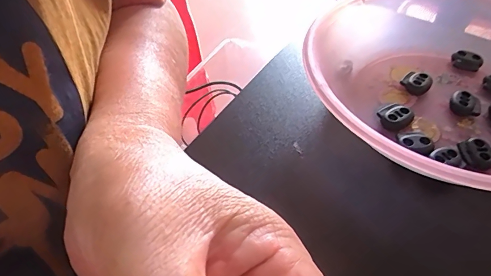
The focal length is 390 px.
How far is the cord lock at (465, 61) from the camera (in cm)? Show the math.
Edge pixels: (450, 56), (482, 64)
Real size ≈ 2.4 cm
Apparent size = √((482 - 450)² + (64 - 56)²) = 33 px
Distance = focal length × real size / apparent size = 390 × 2.4 / 33 = 28.4 cm
